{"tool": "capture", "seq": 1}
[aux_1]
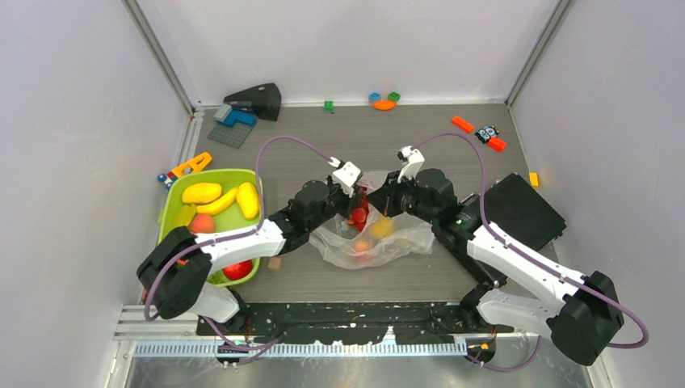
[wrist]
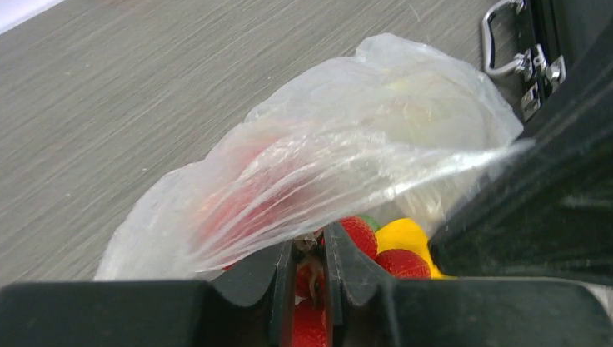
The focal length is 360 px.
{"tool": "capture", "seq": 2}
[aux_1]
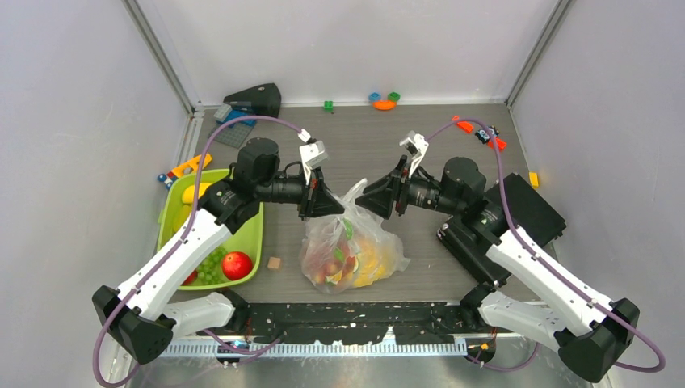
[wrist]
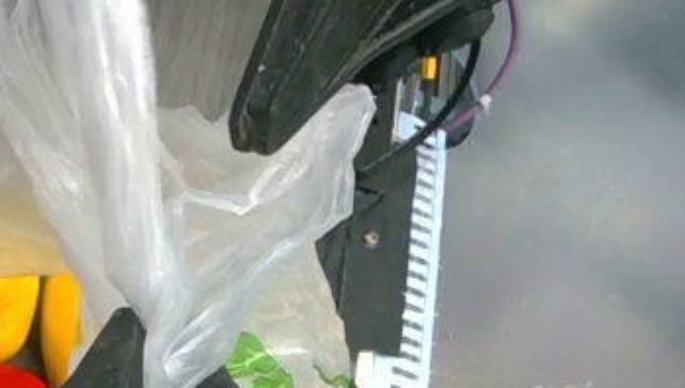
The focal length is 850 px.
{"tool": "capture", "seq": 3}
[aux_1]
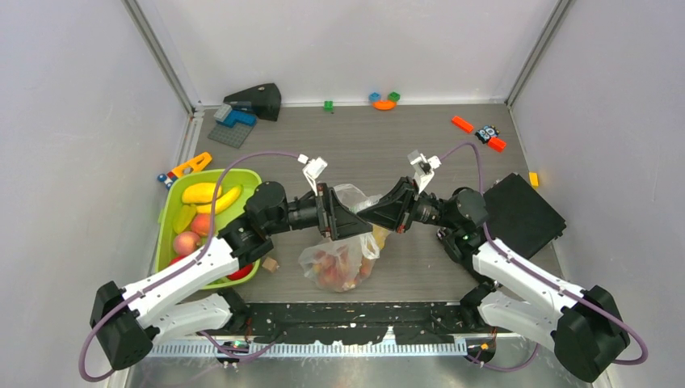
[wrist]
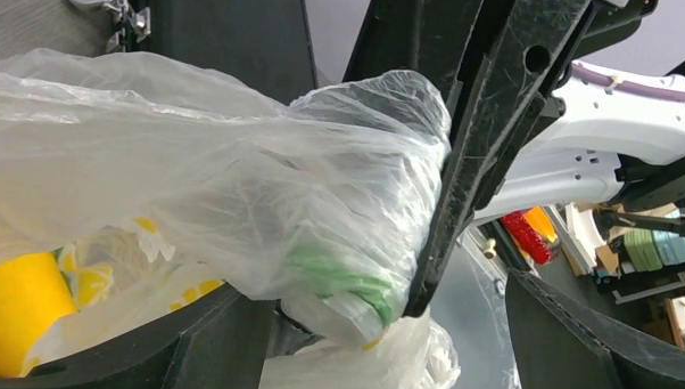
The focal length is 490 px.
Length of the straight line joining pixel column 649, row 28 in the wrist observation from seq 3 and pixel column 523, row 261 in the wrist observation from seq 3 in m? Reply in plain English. The segment joining pixel column 649, row 28 in the wrist observation from seq 3 and pixel column 523, row 261 in the wrist observation from seq 3 has a length of 0.504 meters.
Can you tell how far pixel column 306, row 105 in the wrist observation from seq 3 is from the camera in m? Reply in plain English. The distance from the camera to pixel column 306, row 105 in the wrist observation from seq 3 is 0.122 meters.
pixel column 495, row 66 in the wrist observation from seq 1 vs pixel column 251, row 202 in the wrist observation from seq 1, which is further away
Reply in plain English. Seen from the camera, of pixel column 495, row 66 in the wrist observation from seq 1 and pixel column 251, row 202 in the wrist observation from seq 1 the further one is pixel column 495, row 66 in the wrist observation from seq 1.
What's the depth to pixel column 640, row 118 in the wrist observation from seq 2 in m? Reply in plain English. The camera is separated from pixel column 640, row 118 in the wrist observation from seq 2 by 0.732 meters.
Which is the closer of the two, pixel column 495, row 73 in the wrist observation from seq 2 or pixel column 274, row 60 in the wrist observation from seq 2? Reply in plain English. Comparing pixel column 495, row 73 in the wrist observation from seq 2 and pixel column 274, row 60 in the wrist observation from seq 2, the smaller distance from the camera belongs to pixel column 274, row 60 in the wrist observation from seq 2.
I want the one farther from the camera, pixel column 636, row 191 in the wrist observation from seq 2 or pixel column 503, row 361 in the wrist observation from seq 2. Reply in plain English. Ranking pixel column 636, row 191 in the wrist observation from seq 2 and pixel column 503, row 361 in the wrist observation from seq 2 by depth, the farther comes out as pixel column 636, row 191 in the wrist observation from seq 2.
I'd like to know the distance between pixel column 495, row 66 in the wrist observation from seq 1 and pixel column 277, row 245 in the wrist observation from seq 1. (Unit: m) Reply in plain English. A string stretched from pixel column 495, row 66 in the wrist observation from seq 1 to pixel column 277, row 245 in the wrist observation from seq 1 would measure 0.368 meters.
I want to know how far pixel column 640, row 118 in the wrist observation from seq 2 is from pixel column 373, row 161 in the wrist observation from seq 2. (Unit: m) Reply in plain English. The distance separating pixel column 640, row 118 in the wrist observation from seq 2 and pixel column 373, row 161 in the wrist observation from seq 2 is roughly 0.274 meters.
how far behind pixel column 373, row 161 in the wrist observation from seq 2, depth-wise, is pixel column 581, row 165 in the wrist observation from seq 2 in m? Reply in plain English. The front-to-back separation from pixel column 373, row 161 in the wrist observation from seq 2 back to pixel column 581, row 165 in the wrist observation from seq 2 is 0.114 meters.
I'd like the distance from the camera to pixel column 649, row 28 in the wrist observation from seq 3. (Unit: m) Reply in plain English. Seen from the camera, pixel column 649, row 28 in the wrist observation from seq 3 lies at a depth of 0.599 meters.
